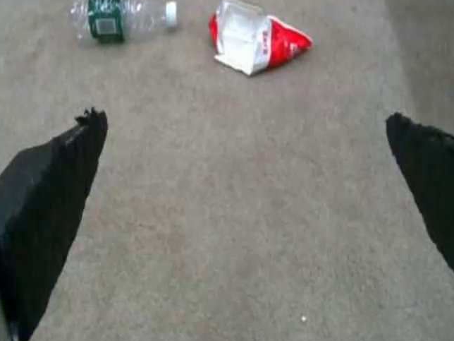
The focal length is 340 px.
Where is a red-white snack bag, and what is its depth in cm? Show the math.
Pixel: (254, 36)
Endpoints: (211, 18), (286, 62)
Span in the image = sqrt((286 - 211)^2 + (62 - 18)^2) = 87 px
Actual span: about 13.4 cm
Distance = focal length * actual span / span in the image = 340 * 13.4 / 87 = 52.4 cm
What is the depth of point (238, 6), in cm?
52.9
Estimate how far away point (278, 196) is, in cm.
39.2
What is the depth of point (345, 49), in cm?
54.9
